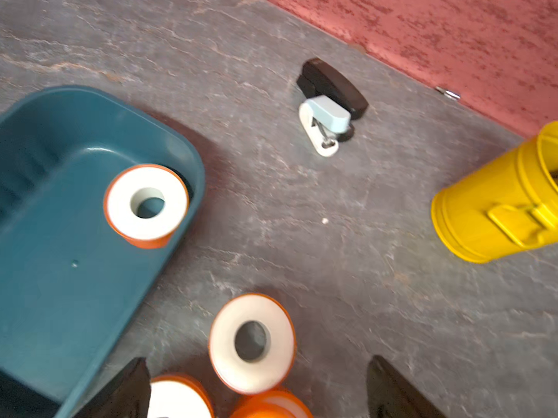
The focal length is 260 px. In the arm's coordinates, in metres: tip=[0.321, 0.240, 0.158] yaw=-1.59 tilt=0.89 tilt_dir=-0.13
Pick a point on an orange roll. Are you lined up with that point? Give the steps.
Orange roll: pixel (251, 343)
Going straight down, the gripper lands at: (234, 360)
Offset right in the picture ≈ 0.016 m
Offset up in the picture ≈ 0.012 m
Picture right, in the arm's axes = (cos(yaw), sin(yaw)) = (cos(-1.59), sin(-1.59)) = (-0.019, -1.000)
Picture up, in the arm's axes = (-sin(yaw), cos(yaw)) = (1.000, -0.019)
Move = offset right × picture right + offset up × picture up = 0.016 × (-0.019, -1.000) + 0.012 × (1.000, -0.019) = (0.012, -0.016) m
Goal = tip + move = (0.321, 0.240) + (0.012, -0.016) = (0.333, 0.224) m
Length of the move = √(0.012² + (-0.016)²) = 0.02000 m
Lined up (within 0.02 m)? 0.02000 ≥ 0.02, so no
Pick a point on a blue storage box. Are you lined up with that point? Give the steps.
Blue storage box: pixel (9, 280)
Going straight down, the gripper lands at: (234, 360)
Offset right in the picture ≈ -0.190 m
Offset up in the picture ≈ 0.054 m
Picture right, in the arm's axes = (cos(yaw), sin(yaw)) = (cos(-1.59), sin(-1.59)) = (-0.019, -1.000)
Picture up, in the arm's axes = (-sin(yaw), cos(yaw)) = (1.000, -0.019)
Move = offset right × picture right + offset up × picture up = -0.190 × (-0.019, -1.000) + 0.054 × (1.000, -0.019) = (0.058, 0.189) m
Goal = tip + move = (0.321, 0.240) + (0.058, 0.189) = (0.379, 0.429) m
Length of the move = √(0.058² + 0.189²) = 0.198 m
Lined up (within 0.02 m)? 0.198 ≥ 0.02, so no
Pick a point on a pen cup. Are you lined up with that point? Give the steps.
Pen cup: pixel (502, 200)
Going straight down, the gripper lands at: (234, 360)
Offset right in the picture ≈ 0.235 m
Offset up in the picture ≈ 0.125 m
Picture right, in the arm's axes = (cos(yaw), sin(yaw)) = (cos(-1.59), sin(-1.59)) = (-0.019, -1.000)
Picture up, in the arm's axes = (-sin(yaw), cos(yaw)) = (1.000, -0.019)
Move = offset right × picture right + offset up × picture up = 0.235 × (-0.019, -1.000) + 0.125 × (1.000, -0.019) = (0.121, -0.237) m
Goal = tip + move = (0.321, 0.240) + (0.121, -0.237) = (0.442, 0.003) m
Length of the move = √(0.121² + (-0.237)²) = 0.266 m
Lined up (within 0.02 m)? 0.266 ≥ 0.02, so no
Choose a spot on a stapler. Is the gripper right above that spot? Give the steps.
Stapler: pixel (329, 104)
Going straight down, the gripper lands at: (234, 360)
Offset right in the picture ≈ 0.096 m
Offset up in the picture ≈ 0.245 m
Picture right, in the arm's axes = (cos(yaw), sin(yaw)) = (cos(-1.59), sin(-1.59)) = (-0.019, -1.000)
Picture up, in the arm's axes = (-sin(yaw), cos(yaw)) = (1.000, -0.019)
Move = offset right × picture right + offset up × picture up = 0.096 × (-0.019, -1.000) + 0.245 × (1.000, -0.019) = (0.243, -0.101) m
Goal = tip + move = (0.321, 0.240) + (0.243, -0.101) = (0.564, 0.139) m
Length of the move = √(0.243² + (-0.101)²) = 0.263 m
Lined up (within 0.02 m)? 0.263 ≥ 0.02, so no
